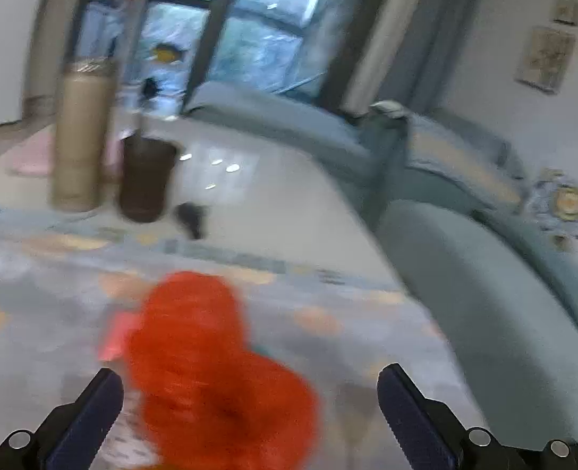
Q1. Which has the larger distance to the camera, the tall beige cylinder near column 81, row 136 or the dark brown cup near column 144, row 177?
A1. The dark brown cup

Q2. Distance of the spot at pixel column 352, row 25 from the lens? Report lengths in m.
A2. Roughly 1.923 metres

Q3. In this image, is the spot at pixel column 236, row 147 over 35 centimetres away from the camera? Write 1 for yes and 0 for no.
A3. 1

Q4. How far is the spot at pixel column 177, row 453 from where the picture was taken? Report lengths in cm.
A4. Roughly 12.4 centimetres

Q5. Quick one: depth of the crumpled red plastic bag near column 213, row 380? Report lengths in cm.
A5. Roughly 14.3 centimetres

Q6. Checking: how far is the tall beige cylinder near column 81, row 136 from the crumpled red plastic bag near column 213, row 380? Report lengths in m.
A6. Roughly 0.288 metres

